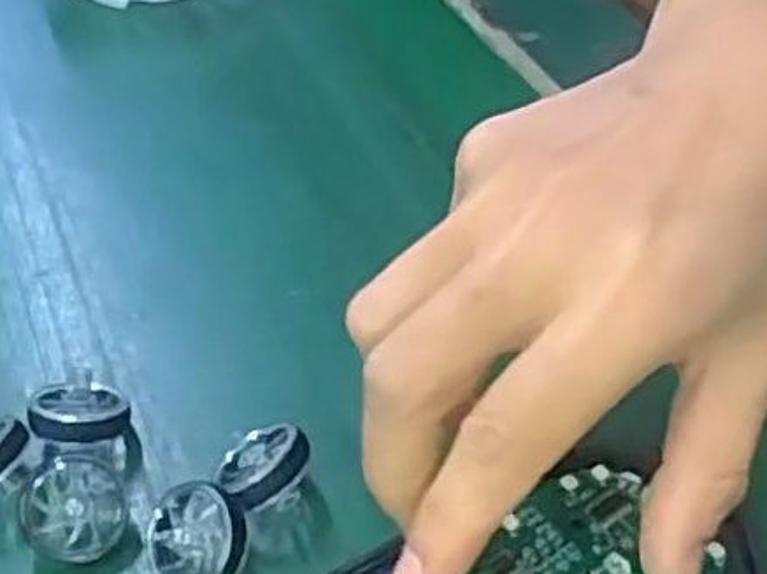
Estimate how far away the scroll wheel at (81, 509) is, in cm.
26.4
